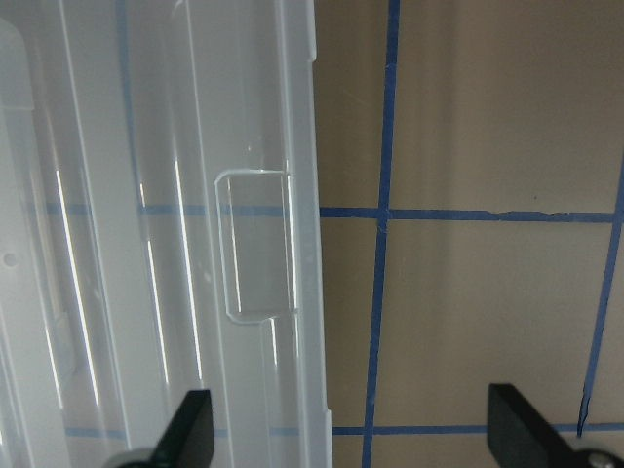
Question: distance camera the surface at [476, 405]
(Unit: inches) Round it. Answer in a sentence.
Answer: Looking through the camera, the surface at [476, 405] is about 19 in away.

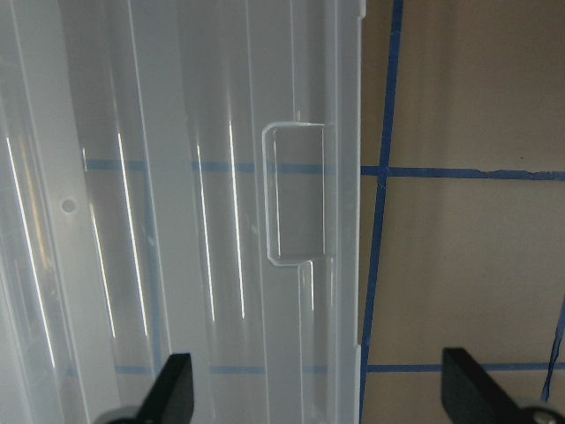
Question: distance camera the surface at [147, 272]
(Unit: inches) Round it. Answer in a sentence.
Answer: Looking through the camera, the surface at [147, 272] is about 17 in away.

